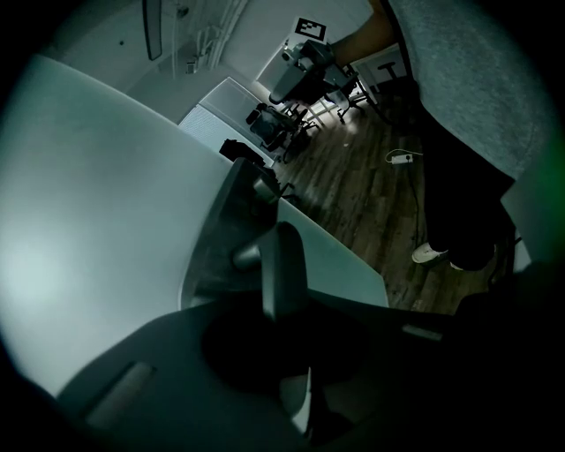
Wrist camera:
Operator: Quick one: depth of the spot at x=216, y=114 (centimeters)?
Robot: Approx. 223.6 centimeters
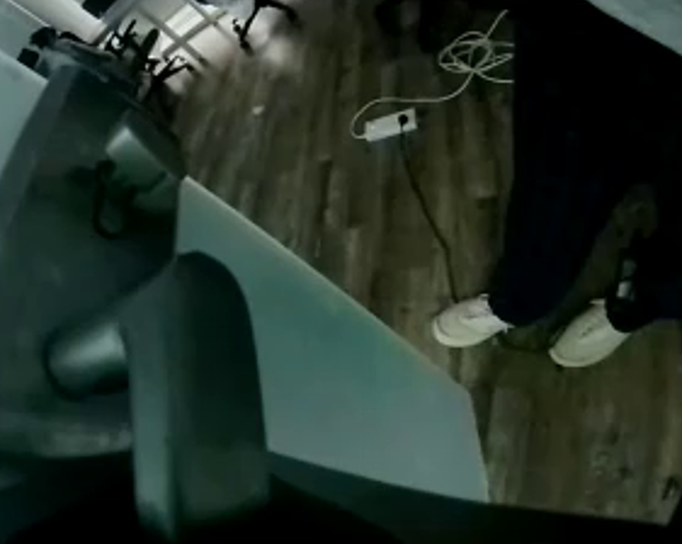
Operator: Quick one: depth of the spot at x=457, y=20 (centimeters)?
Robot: Approx. 142.0 centimeters
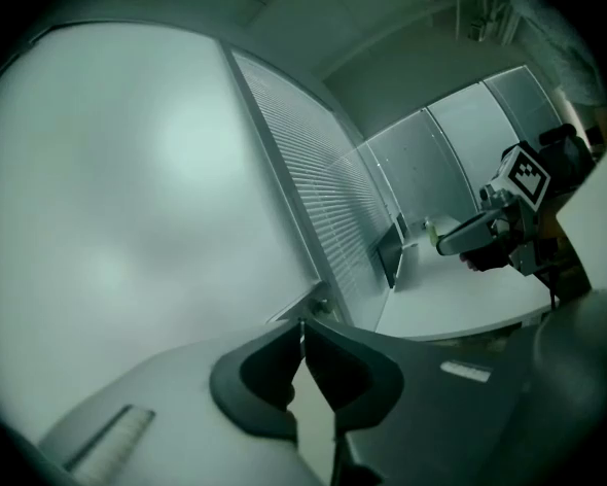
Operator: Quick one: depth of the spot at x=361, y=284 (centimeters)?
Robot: Approx. 56.3 centimeters
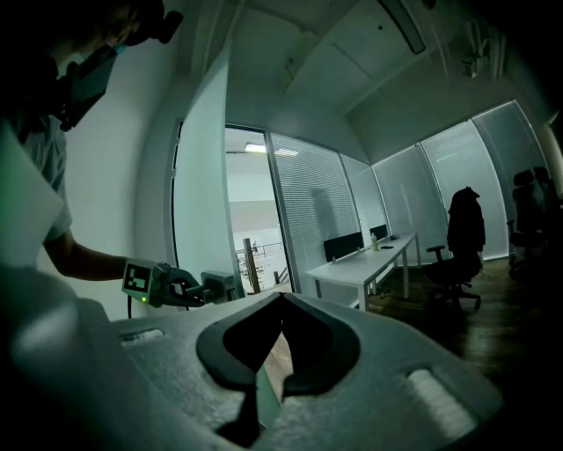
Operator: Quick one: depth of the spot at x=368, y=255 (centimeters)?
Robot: Approx. 127.1 centimeters
